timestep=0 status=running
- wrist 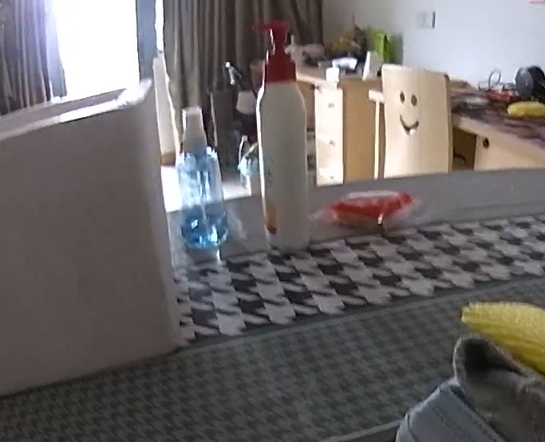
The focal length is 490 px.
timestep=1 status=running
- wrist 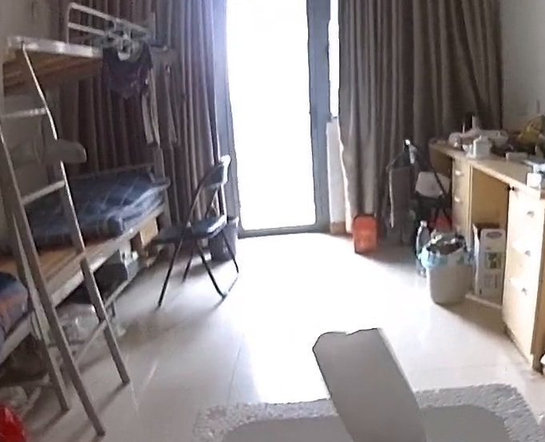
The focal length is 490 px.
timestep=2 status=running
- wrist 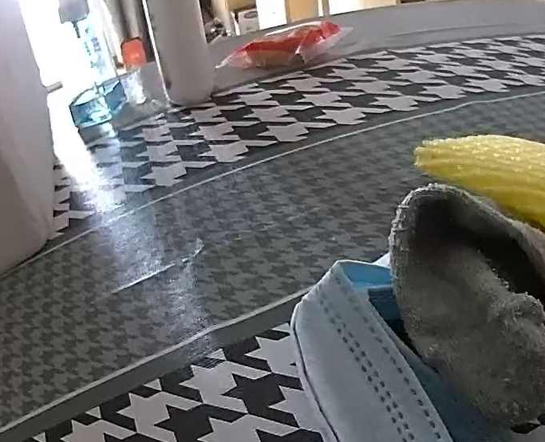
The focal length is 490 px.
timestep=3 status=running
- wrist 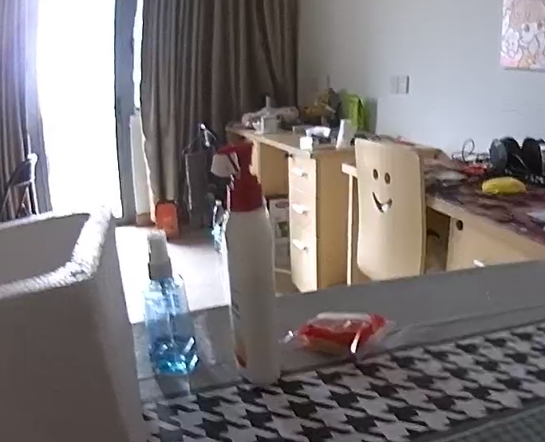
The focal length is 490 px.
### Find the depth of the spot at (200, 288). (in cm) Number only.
255.5

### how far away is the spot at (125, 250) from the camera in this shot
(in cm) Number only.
331.3

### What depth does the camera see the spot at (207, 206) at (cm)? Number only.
341.7

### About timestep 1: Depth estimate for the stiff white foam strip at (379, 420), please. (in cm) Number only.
11.3

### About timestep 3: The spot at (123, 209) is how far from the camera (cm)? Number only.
388.2

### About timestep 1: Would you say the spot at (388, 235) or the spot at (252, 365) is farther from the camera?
spot at (388, 235)

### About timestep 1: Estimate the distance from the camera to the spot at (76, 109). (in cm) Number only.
368.9

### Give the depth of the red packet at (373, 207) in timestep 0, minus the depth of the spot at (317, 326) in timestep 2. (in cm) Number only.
34.6

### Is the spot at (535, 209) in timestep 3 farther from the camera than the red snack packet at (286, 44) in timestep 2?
Yep.

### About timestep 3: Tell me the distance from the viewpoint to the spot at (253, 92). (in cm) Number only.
384.1

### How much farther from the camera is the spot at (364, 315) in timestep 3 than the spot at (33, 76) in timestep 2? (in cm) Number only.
14.0

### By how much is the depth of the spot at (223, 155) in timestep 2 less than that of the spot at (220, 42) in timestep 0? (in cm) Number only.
335.3

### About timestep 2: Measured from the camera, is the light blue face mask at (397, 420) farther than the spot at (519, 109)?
Nope.

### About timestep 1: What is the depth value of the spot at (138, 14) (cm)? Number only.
347.6

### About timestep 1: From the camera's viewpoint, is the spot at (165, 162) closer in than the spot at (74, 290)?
Nope.

